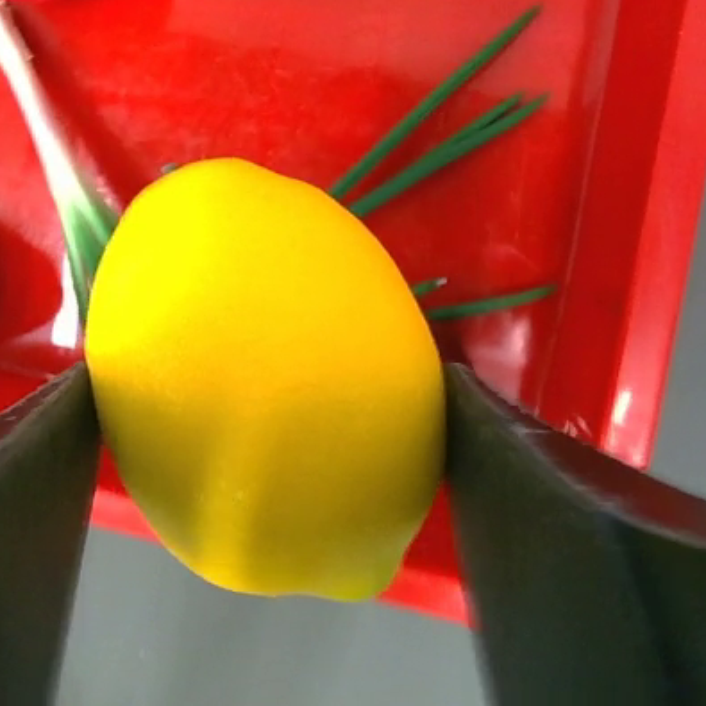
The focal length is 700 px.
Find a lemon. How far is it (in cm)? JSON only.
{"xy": [263, 361], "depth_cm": 11.5}
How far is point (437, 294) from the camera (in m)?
0.270
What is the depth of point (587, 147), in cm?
25.4
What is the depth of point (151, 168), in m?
0.292
